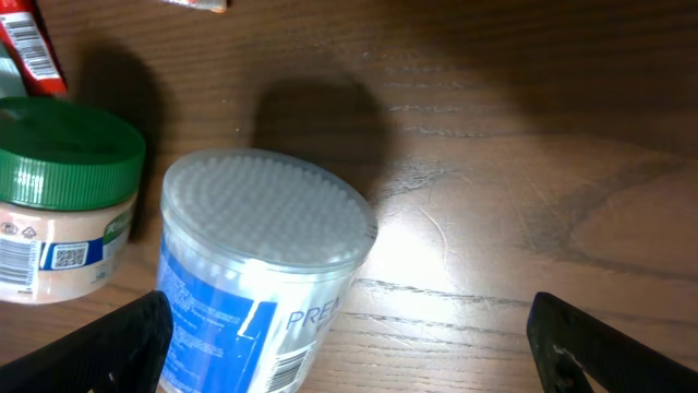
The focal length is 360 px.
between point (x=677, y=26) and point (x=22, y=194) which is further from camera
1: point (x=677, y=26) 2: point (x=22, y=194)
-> 2
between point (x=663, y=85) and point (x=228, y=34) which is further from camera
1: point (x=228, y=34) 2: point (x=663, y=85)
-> 1
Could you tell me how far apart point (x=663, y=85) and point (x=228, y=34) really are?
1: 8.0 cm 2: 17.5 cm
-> 2
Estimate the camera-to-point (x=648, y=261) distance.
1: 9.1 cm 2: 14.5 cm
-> 2
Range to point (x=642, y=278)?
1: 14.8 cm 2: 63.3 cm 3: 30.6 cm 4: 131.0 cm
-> 1
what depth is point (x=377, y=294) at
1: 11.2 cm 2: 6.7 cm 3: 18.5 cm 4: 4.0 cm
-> 3
